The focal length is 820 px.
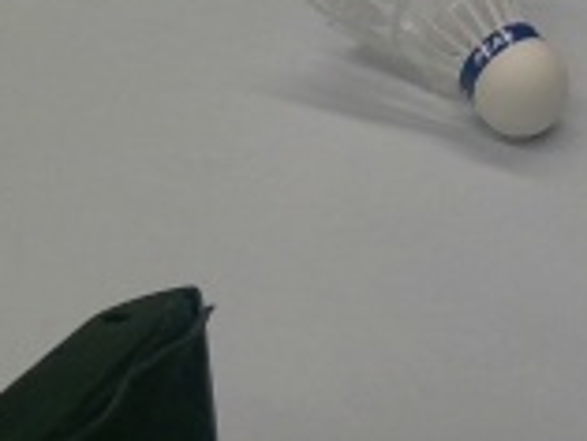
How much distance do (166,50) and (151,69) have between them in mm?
12

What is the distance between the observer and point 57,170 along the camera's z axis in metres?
0.24

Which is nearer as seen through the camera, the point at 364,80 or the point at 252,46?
the point at 364,80

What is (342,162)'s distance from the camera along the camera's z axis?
22.2 cm

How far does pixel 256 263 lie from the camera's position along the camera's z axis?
200 mm

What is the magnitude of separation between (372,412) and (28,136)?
149 millimetres

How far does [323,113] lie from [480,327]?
94 mm

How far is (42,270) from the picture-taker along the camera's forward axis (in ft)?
0.70

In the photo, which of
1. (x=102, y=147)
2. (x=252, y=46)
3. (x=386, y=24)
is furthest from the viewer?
(x=252, y=46)

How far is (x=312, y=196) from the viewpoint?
214 millimetres

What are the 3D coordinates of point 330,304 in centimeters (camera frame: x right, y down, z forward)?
(0.9, 1.9, 18.4)

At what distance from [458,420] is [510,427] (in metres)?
0.01

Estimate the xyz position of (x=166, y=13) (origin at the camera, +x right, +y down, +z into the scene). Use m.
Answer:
(-0.042, -0.072, 0.306)

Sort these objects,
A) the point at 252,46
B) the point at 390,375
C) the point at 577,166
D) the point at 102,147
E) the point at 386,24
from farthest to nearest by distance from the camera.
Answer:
the point at 252,46 → the point at 102,147 → the point at 386,24 → the point at 577,166 → the point at 390,375

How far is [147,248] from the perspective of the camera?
0.21m

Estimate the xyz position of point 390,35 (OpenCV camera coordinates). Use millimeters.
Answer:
(27, -51, 228)

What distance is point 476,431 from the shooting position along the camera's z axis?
0.495ft

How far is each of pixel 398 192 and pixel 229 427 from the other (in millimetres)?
76

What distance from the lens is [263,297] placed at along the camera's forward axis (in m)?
0.19

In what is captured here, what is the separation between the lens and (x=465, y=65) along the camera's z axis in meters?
0.21

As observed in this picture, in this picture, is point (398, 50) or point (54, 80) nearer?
point (398, 50)

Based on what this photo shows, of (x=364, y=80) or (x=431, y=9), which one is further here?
(x=364, y=80)

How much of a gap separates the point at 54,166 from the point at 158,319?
167mm
